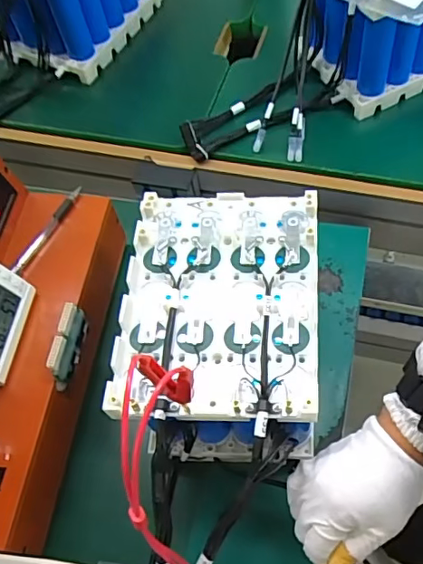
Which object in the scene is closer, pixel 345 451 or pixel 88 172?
pixel 345 451

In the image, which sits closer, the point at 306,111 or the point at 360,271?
the point at 360,271

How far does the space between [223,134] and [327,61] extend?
19.2 centimetres

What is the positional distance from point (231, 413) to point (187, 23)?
0.823m

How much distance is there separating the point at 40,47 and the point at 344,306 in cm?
59.4

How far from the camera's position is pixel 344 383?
569 millimetres

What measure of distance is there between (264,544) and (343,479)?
172mm

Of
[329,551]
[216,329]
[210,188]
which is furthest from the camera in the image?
[210,188]

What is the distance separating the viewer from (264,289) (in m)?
0.471

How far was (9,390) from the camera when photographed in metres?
0.531

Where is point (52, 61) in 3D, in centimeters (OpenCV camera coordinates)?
(-23.2, -32.2, 85.7)

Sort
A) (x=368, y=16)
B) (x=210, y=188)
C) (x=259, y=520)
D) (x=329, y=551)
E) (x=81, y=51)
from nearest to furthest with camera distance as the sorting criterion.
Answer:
(x=329, y=551) < (x=259, y=520) < (x=368, y=16) < (x=210, y=188) < (x=81, y=51)

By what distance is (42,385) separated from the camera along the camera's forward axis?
1.730ft

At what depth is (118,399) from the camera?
16.67 inches

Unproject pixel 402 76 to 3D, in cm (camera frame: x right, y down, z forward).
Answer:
(27.3, -28.7, 74.9)

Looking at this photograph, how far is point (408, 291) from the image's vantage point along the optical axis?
3.512 feet

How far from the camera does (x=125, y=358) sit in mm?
449

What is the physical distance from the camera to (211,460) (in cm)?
53.9

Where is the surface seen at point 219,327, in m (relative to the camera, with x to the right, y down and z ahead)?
(0.008, 0.042, 0.460)

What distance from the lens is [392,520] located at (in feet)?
1.165

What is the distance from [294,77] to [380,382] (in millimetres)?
786

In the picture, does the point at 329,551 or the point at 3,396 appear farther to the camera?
the point at 3,396

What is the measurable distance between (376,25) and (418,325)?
0.534m
